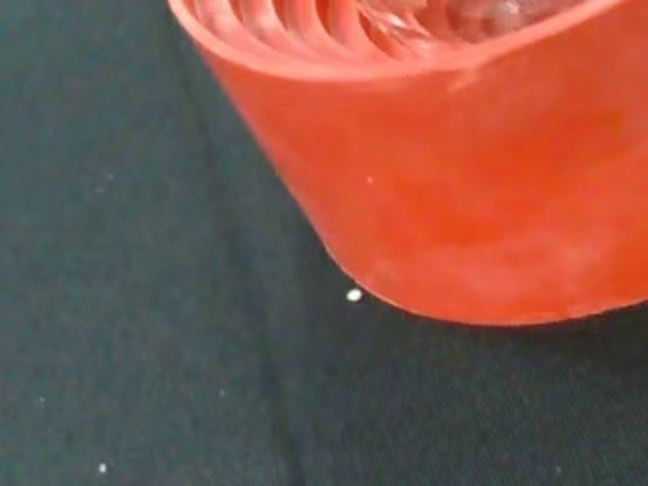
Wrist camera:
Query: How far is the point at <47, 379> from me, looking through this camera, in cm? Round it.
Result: 21 centimeters
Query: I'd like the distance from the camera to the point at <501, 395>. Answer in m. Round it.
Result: 0.17 meters
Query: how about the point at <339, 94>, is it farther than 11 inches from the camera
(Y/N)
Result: N
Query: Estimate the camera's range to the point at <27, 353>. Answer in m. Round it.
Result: 0.21 meters
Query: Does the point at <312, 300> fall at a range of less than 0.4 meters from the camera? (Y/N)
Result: Y
